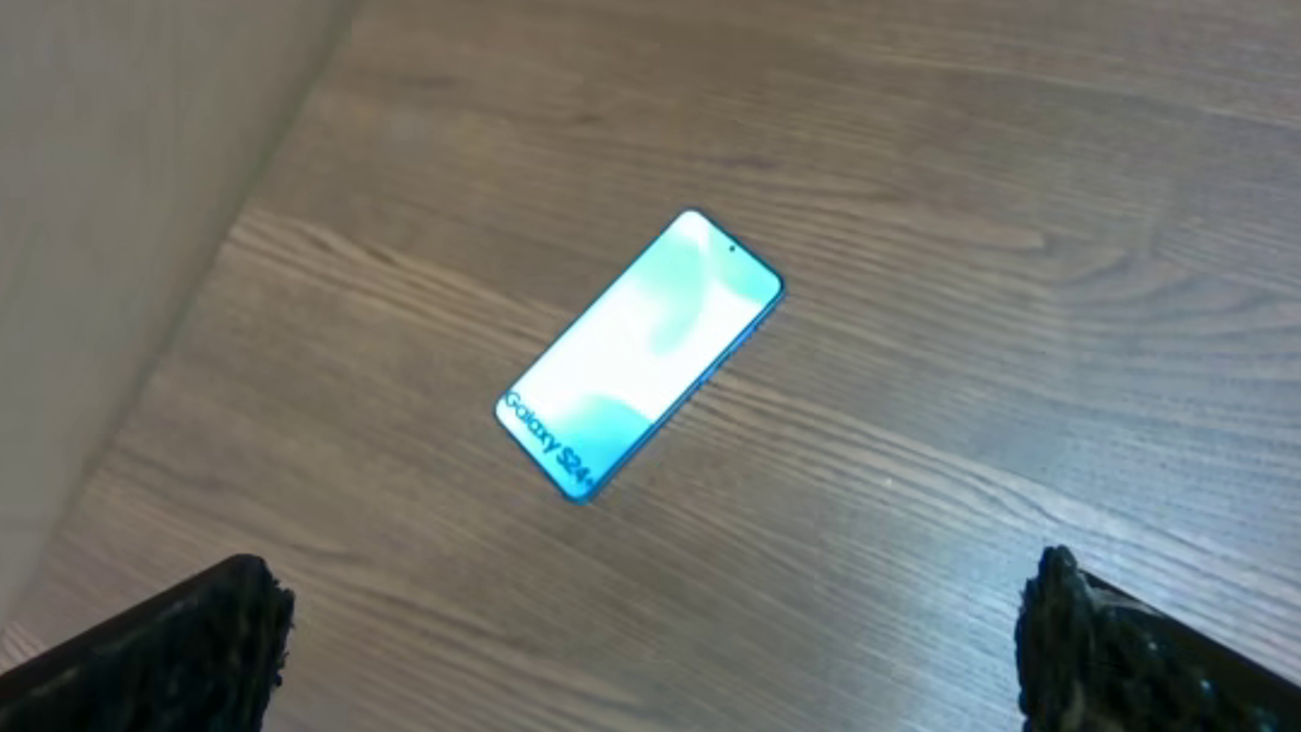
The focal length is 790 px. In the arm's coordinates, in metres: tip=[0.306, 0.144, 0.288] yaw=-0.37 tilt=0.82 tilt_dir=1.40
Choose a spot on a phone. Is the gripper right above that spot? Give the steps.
Phone: pixel (598, 393)
Where the gripper would land: (786, 603)
Offset right in the picture ≈ -0.093 m
Offset up in the picture ≈ 0.104 m
Picture right, in the arm's axes = (cos(yaw), sin(yaw)) = (cos(-0.37), sin(-0.37)) = (0.932, -0.362)
Picture up, in the arm's axes = (-sin(yaw), cos(yaw)) = (0.362, 0.932)
Move = offset right · picture right + offset up · picture up = -0.093 · (0.932, -0.362) + 0.104 · (0.362, 0.932) = (-0.049, 0.131) m
New position = tip + move = (0.306, 0.144) + (-0.049, 0.131) = (0.257, 0.275) m
Length of the move = √((-0.049)² + 0.131²) = 0.140 m
Lined up (within 0.02 m)? 0.140 ≥ 0.02, so no
